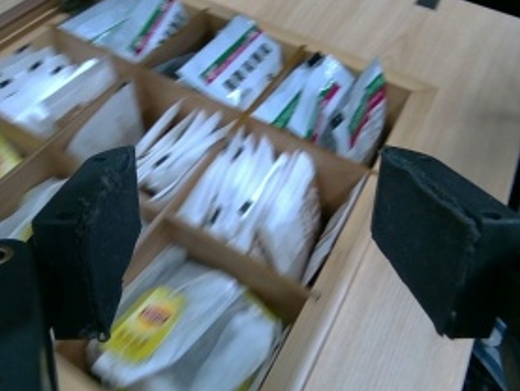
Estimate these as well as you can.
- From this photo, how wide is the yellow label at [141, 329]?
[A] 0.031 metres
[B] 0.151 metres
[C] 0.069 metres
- A
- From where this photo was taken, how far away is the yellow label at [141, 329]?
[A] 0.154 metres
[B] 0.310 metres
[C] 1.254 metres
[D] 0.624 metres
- A
